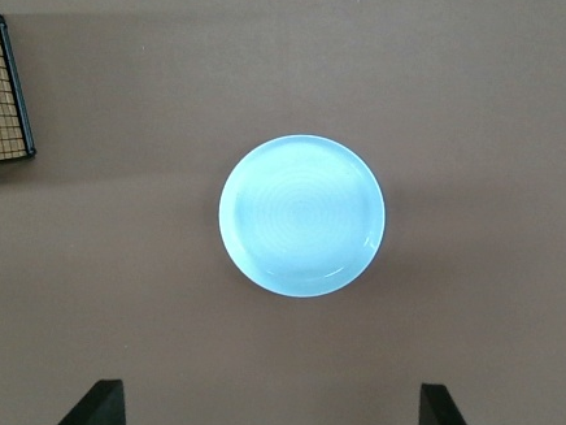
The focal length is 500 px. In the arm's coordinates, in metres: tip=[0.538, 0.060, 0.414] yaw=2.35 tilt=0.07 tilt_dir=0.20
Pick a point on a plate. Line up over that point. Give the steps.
Plate: pixel (300, 209)
Going straight down, the gripper lands at: (312, 200)
Error right in the image ≈ -0.013 m
Error up in the image ≈ -0.011 m
Image right, in the arm's axes = (cos(yaw), sin(yaw)) = (cos(2.35), sin(2.35)) = (-0.703, 0.711)
Image up, in the arm's axes = (-sin(yaw), cos(yaw)) = (-0.711, -0.703)
Move = error right × image right + error up × image up = -0.013 × (-0.703, 0.711) + (-0.011) × (-0.711, -0.703) = (0.017, -0.002) m
Goal = tip + move = (0.538, 0.060) + (0.017, -0.002) = (0.555, 0.058) m
Distance to move = √(0.017² + (-0.002)²) = 0.017 m
Lined up already (within 0.02 m)? 0.017 < 0.02, so yes
